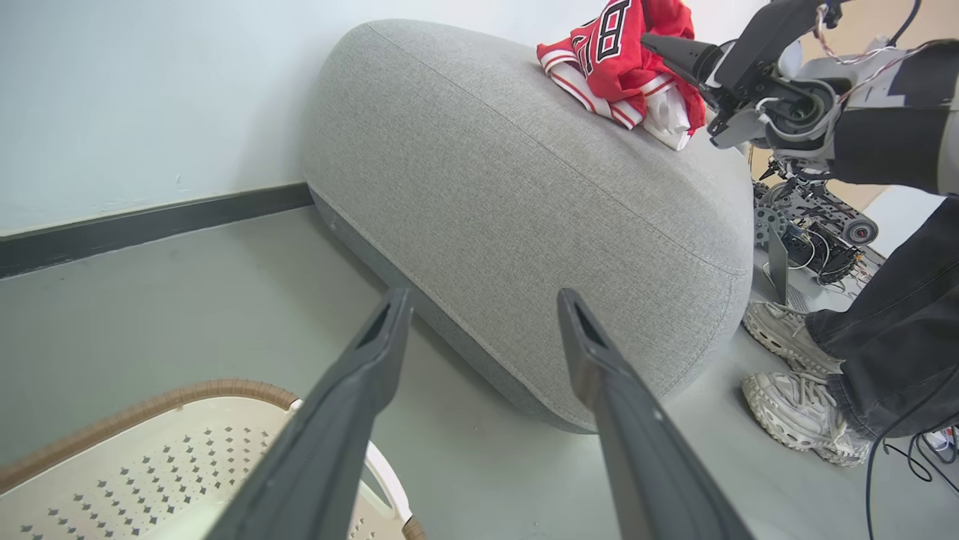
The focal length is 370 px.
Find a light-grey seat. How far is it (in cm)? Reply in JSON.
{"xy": [494, 196], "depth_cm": 34.9}
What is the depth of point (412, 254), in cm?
41.9
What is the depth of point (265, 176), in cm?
52.4
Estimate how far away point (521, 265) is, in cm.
35.5
